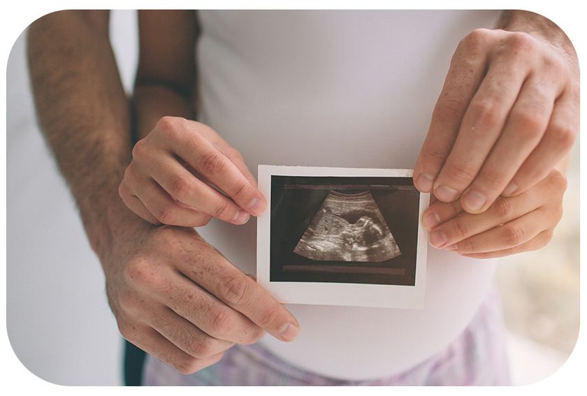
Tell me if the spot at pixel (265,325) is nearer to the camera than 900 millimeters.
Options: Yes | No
Yes
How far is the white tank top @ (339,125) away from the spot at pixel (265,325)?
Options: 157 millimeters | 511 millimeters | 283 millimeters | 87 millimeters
157 millimeters
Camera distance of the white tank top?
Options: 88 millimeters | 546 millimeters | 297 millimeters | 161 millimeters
546 millimeters
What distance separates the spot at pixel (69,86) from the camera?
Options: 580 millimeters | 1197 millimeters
580 millimeters
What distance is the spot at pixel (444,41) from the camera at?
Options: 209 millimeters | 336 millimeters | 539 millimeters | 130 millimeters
539 millimeters
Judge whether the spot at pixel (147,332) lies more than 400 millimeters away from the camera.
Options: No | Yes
Yes
